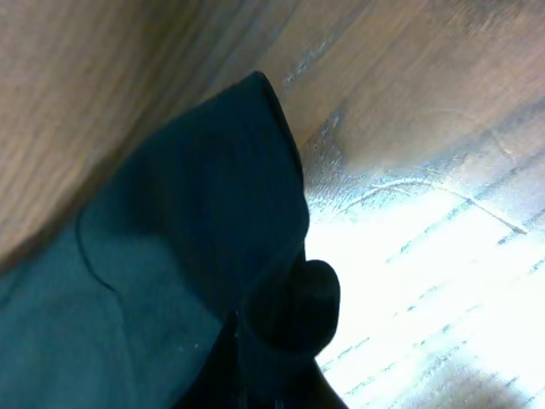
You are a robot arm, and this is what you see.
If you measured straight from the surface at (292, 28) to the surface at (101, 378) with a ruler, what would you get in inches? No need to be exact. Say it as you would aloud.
seven inches

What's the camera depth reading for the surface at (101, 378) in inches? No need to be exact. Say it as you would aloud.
seven inches

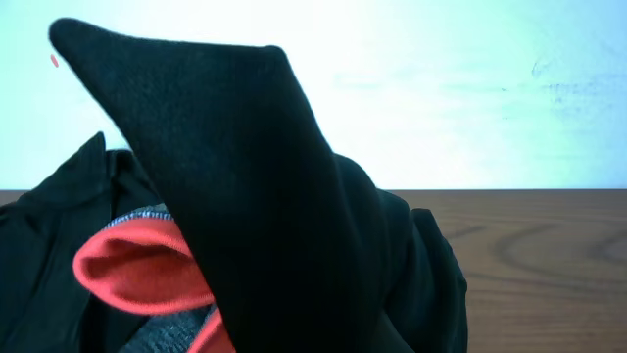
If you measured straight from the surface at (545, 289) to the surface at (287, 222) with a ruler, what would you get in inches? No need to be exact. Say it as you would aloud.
fourteen inches

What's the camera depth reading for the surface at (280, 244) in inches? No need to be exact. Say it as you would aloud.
three inches

